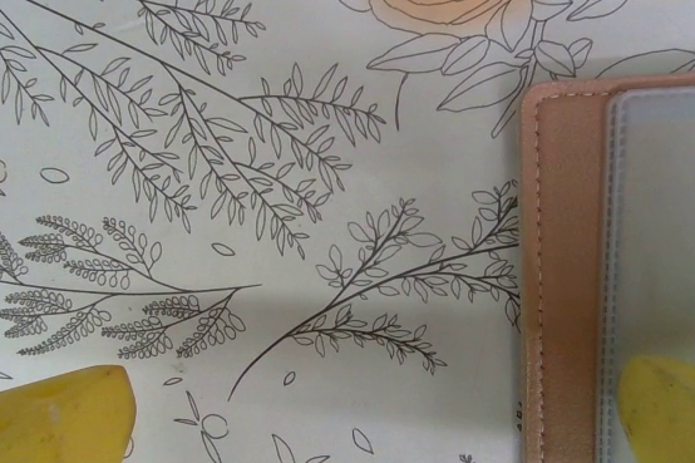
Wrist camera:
What do the fingertips have to move, sideways, up/down and forward/back, to reach the card holder @ column 568, row 139?
1: 3.8 cm to the left, 4.2 cm up, 2.3 cm forward
2: 3.8 cm to the right, 4.2 cm up, 2.3 cm forward
3: 3.8 cm to the right, 4.2 cm down, 2.3 cm forward
4: 3.8 cm to the left, 4.2 cm down, 2.3 cm forward
-> 2
